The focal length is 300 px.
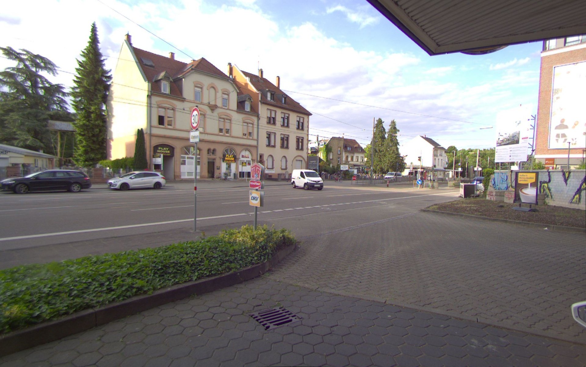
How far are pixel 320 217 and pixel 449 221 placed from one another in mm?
4429

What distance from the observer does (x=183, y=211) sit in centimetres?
1203

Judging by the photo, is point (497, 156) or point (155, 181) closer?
point (497, 156)

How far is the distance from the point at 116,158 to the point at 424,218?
112ft

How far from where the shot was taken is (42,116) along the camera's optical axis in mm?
61327

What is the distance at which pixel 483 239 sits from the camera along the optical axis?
24.2ft

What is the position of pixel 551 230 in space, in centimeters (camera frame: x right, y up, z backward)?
(701, -117, -821)

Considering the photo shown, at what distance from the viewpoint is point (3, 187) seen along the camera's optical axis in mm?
18507

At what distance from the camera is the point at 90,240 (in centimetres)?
686

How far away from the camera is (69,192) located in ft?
63.7

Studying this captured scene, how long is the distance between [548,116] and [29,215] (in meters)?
43.1

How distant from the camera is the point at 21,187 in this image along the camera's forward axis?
19172 mm

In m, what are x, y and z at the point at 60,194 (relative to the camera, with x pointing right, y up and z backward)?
(-13.55, -0.46, -17.36)

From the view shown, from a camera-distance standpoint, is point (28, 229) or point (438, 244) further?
point (28, 229)

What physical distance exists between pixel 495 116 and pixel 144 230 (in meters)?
20.8

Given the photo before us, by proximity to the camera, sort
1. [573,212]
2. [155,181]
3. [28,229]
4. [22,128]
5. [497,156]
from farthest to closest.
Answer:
1. [22,128]
2. [155,181]
3. [497,156]
4. [573,212]
5. [28,229]

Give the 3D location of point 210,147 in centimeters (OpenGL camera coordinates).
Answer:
(-1096, 466, -3870)

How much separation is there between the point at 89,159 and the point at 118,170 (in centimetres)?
1202

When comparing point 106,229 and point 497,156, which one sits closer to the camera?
point 106,229

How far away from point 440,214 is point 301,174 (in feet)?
57.6

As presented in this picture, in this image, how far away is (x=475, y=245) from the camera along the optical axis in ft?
22.2

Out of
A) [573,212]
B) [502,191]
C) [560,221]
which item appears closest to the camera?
[560,221]

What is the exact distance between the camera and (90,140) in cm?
3956
